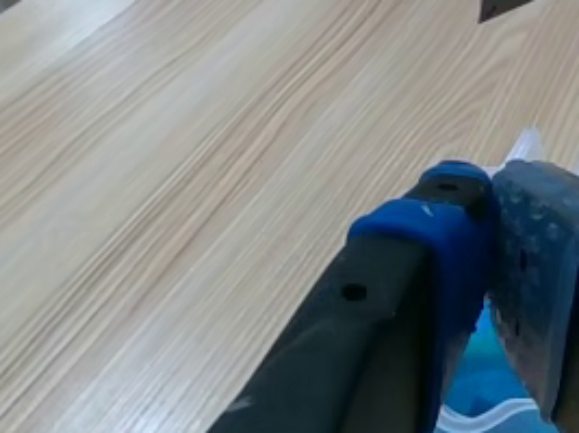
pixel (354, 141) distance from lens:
17 inches
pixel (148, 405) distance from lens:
13 inches
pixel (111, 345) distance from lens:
14 inches
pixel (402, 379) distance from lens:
4 inches
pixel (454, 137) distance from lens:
17 inches
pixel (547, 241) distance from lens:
4 inches
